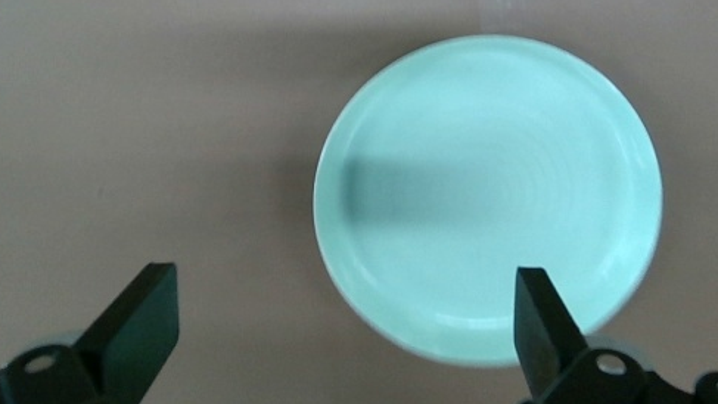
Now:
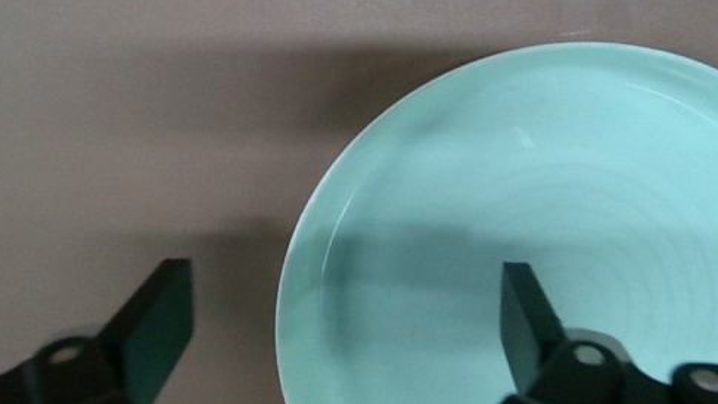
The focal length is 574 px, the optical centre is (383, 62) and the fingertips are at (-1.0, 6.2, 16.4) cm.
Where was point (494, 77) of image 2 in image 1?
[439, 56]
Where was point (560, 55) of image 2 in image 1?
[480, 44]
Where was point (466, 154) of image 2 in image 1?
[424, 102]
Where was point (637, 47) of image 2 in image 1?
[524, 38]
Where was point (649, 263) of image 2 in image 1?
[534, 164]
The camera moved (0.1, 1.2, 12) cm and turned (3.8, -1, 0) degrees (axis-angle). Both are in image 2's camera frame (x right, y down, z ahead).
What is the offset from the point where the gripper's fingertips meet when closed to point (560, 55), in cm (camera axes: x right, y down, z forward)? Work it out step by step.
In image 1: (480, 44)
Lens distortion: small
Corrected for the turn = (480, 44) rotated by (-3.8, 1, 0) degrees = (490, 82)
Disparity in x = 490 - 560 = -70 px
Pixels from centre = 490 - 383 = 107 px
Depth = (focal length · move right - pixels from centre · move ahead) / disparity = (574 · 0.1 - 107 · 12) / (-70) = (57.4 - 1284) / (-70) = -1226.6 / (-70) = 17.5 cm
Right of the camera = (x - centre x) · depth / focal length = (560 - 383) · 17.5 / 574 = 5.4 cm
Down from the camera = (y - centre y) · depth / focal length = (55 - 62) · 17.5 / 574 = -0.2 cm
Offset = (right, down, depth) - fingertips = (5.4, -0.2, 17.5) - (-1.0, 6.2, 16.4) = (6.4, -6.4, 1.1) cm
Would closing now pinch that exact spot? no
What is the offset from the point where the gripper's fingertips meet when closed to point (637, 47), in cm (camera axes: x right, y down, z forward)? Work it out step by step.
In image 1: (524, 38)
Lens distortion: small
Corrected for the turn = (524, 38) rotated by (-3.8, 1, 0) degrees = (535, 76)
Disparity in x = 535 - 637 = -102 px
Pixels from centre = 535 - 383 = 152 px
Depth = (focal length · move right - pixels from centre · move ahead) / disparity = (574 · 0.1 - 152 · 12) / (-102) = (57.4 - 1824) / (-102) = -1766.6 / (-102) = 17.3 cm
Right of the camera = (x - centre x) · depth / focal length = (637 - 383) · 17.3 / 574 = 7.7 cm
Down from the camera = (y - centre y) · depth / focal length = (47 - 62) · 17.3 / 574 = -0.5 cm
Offset = (right, down, depth) - fingertips = (7.7, -0.5, 17.3) - (-1.0, 6.2, 16.4) = (8.7, -6.7, 0.9) cm
Would closing now pinch that exact spot? no
